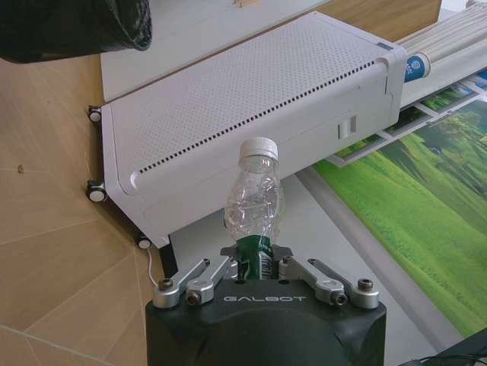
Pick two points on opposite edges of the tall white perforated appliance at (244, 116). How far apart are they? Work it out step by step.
Actual size ≈ 97.9 cm
Opposite edges: (106, 190), (387, 41)
Size in the image = √((387 - 106)² + (190 - 41)²) = 318 px
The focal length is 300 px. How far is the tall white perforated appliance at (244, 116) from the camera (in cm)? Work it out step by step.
Distance from the camera = focal length × actual size / size in the image = 300 × 97.9 / 318 = 92.4 cm
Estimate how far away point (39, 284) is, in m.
0.518
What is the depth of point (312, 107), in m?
0.903
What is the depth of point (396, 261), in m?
0.978
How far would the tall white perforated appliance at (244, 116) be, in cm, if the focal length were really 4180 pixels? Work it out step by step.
Distance from the camera = focal length × actual size / size in the image = 4180 × 97.9 / 318 = 1286.9 cm
